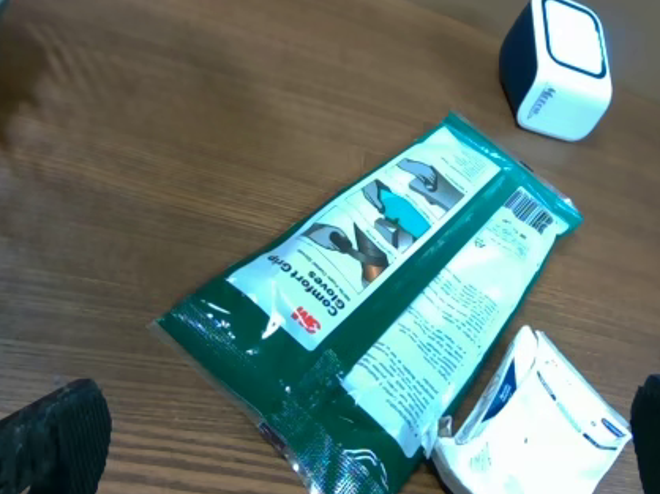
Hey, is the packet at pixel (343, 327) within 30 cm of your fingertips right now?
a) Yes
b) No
a) Yes
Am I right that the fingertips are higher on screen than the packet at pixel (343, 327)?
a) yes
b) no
b) no
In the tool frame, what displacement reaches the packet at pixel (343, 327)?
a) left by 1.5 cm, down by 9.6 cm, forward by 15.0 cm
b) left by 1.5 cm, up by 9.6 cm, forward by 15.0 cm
a) left by 1.5 cm, down by 9.6 cm, forward by 15.0 cm
